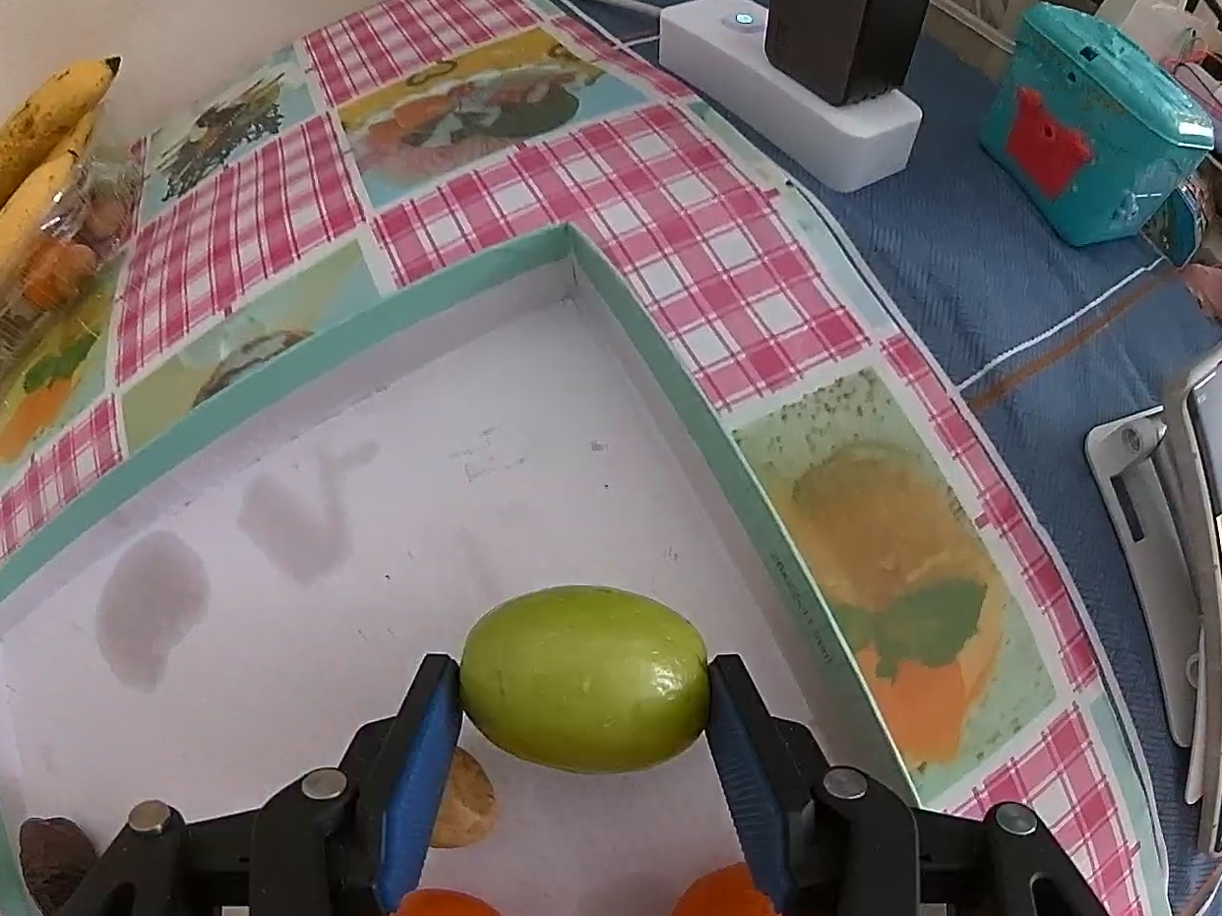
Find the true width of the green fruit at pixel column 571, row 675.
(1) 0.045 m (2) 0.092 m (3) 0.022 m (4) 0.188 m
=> 1
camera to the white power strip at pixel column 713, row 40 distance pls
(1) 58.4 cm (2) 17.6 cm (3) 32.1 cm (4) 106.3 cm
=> 2
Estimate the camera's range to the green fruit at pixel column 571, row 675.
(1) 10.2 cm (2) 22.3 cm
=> 1
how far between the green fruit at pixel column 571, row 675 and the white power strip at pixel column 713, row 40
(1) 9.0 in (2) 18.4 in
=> 1
